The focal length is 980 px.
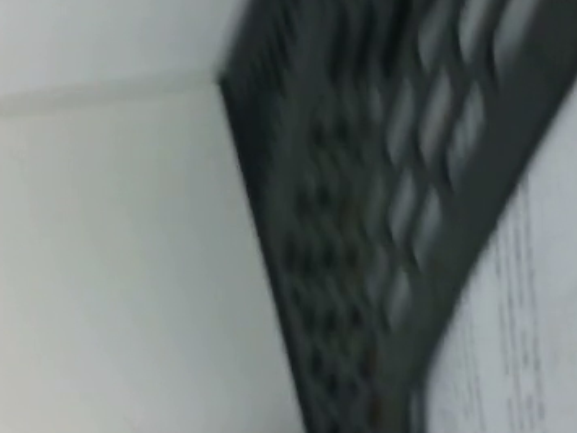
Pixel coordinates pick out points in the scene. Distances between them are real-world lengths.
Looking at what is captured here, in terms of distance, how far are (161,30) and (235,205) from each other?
84 mm

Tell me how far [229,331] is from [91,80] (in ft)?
0.40

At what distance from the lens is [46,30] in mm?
385

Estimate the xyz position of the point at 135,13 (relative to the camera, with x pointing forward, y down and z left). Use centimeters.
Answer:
(38.8, -7.9, 6.0)

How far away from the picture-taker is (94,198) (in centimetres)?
42.9

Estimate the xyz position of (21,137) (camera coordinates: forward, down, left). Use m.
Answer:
(0.423, -0.034, 0.114)

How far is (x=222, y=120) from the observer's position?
17.43 inches

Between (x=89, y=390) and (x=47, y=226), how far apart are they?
0.07 meters

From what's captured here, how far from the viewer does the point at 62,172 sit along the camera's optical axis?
42.7 cm

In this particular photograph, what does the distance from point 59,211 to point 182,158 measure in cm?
5.9

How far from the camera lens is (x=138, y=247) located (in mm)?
428

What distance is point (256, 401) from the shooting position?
41.1cm

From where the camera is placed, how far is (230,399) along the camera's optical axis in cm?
41.0

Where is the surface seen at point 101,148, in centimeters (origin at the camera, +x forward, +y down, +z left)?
(43.3, -3.0, 8.2)

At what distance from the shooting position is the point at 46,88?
0.42 metres

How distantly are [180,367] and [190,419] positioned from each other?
2.2cm

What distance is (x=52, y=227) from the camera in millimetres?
422

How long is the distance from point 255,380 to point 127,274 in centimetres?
7.2
